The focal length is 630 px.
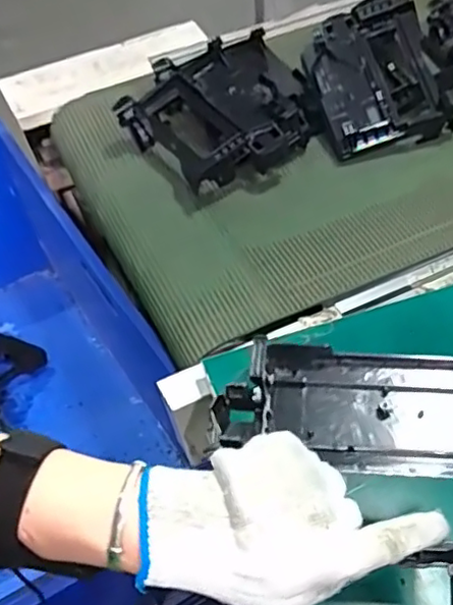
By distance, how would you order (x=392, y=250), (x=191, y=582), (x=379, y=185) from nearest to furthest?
(x=191, y=582), (x=392, y=250), (x=379, y=185)

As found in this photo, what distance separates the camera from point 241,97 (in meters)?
0.858

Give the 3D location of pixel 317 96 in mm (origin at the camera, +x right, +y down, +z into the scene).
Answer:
(123, -251, 878)

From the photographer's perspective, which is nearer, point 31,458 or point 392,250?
point 31,458

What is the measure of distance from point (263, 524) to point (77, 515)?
97 mm

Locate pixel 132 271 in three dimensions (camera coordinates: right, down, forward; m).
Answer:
(-0.101, -0.027, 0.773)

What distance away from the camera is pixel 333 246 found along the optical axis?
29.99 inches

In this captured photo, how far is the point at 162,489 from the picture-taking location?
0.339 m

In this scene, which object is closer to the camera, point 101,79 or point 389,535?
point 389,535

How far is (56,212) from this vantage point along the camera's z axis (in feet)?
3.620

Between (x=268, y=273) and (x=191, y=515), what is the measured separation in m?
0.450

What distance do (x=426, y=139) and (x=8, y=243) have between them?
33.86 inches

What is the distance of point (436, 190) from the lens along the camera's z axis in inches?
31.93

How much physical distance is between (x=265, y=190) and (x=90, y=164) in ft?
0.782

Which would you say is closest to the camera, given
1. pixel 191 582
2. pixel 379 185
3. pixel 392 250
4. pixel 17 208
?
pixel 191 582

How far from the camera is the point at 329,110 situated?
0.870 meters

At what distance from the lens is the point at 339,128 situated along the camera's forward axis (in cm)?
84.8

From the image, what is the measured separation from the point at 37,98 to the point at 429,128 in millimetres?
558

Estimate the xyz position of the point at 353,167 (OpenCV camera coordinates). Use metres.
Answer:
(0.168, -0.165, 0.854)

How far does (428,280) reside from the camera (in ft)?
2.381

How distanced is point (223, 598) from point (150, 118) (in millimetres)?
676

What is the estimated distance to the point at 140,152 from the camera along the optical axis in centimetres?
91.5

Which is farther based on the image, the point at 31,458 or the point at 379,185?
the point at 379,185
